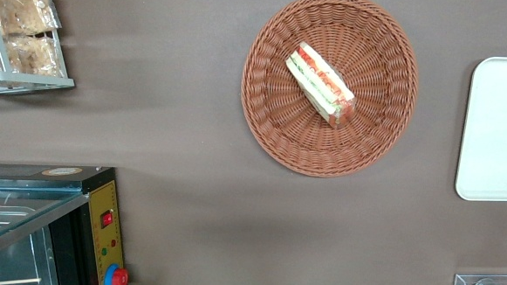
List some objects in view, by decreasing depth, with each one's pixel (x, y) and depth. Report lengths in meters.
packaged bread: [26, 54], 0.546 m
packaged bread: [325, 89], 0.508 m

